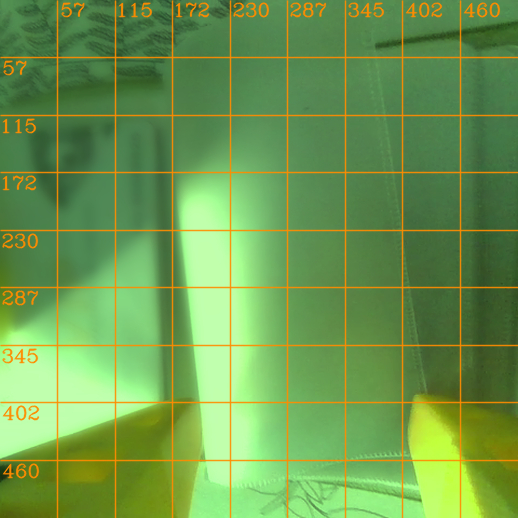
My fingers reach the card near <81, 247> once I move 0.06 m left, 0.03 m up and 0.04 m forward.
